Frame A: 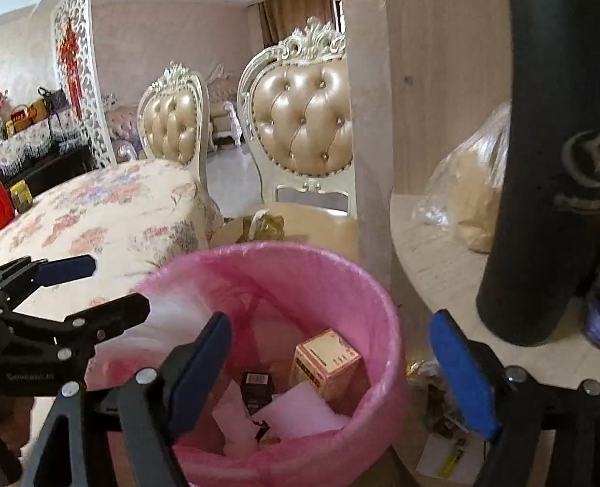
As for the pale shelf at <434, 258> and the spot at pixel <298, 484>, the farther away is the pale shelf at <434, 258>.
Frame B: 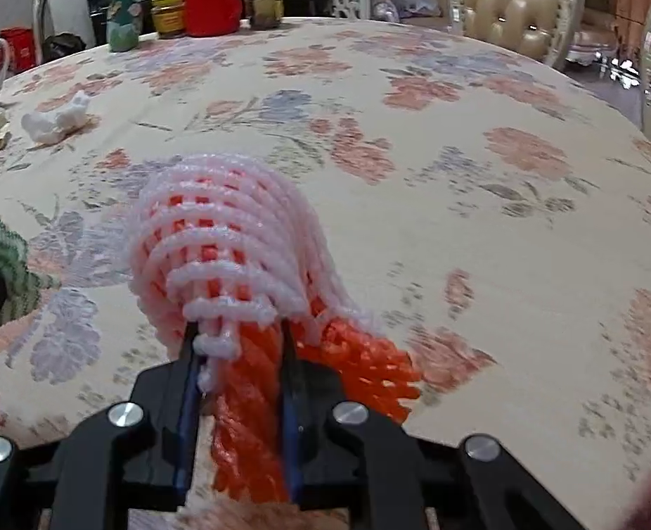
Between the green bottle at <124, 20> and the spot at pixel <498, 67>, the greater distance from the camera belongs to the green bottle at <124, 20>.
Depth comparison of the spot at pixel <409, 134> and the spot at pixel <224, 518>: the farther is the spot at pixel <409, 134>.
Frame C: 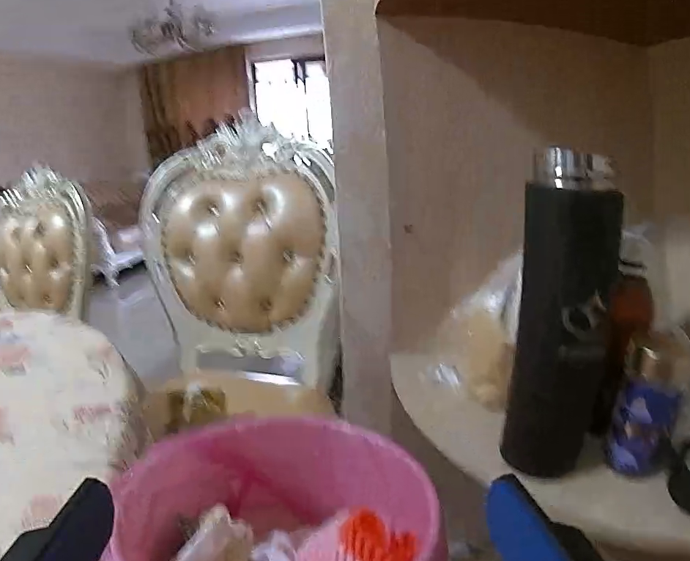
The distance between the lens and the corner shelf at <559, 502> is 25.1 cm.
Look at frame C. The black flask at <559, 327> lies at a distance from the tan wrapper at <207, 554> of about 28.8 cm.
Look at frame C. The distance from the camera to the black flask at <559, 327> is 24.5 cm.
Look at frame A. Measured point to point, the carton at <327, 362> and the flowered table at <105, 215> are 52.1 cm apart.
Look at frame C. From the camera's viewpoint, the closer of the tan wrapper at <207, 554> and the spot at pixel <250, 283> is the tan wrapper at <207, 554>.
